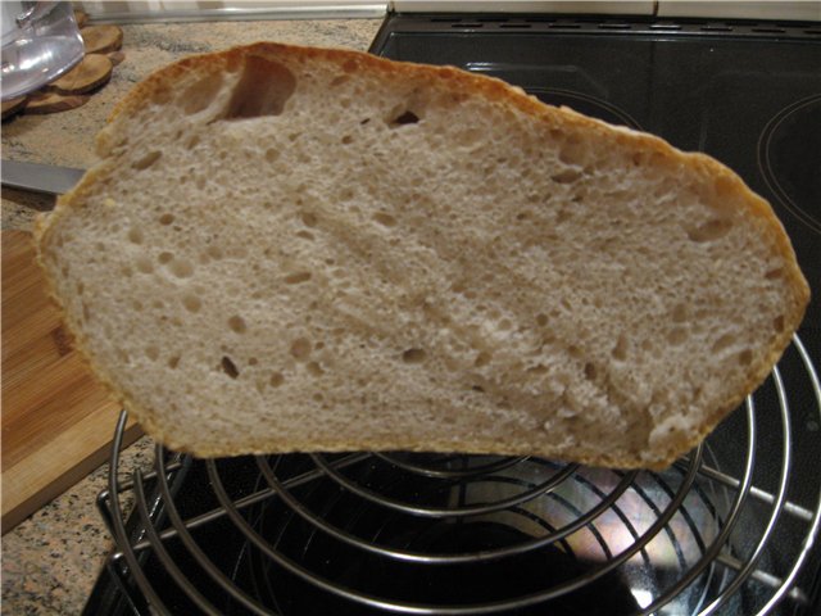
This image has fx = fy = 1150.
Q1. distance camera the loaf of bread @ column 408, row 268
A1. From where the picture was taken, the loaf of bread @ column 408, row 268 is about 28.8 centimetres away.

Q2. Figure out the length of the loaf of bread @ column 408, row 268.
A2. Physically, the loaf of bread @ column 408, row 268 is about 19.0 centimetres in length.

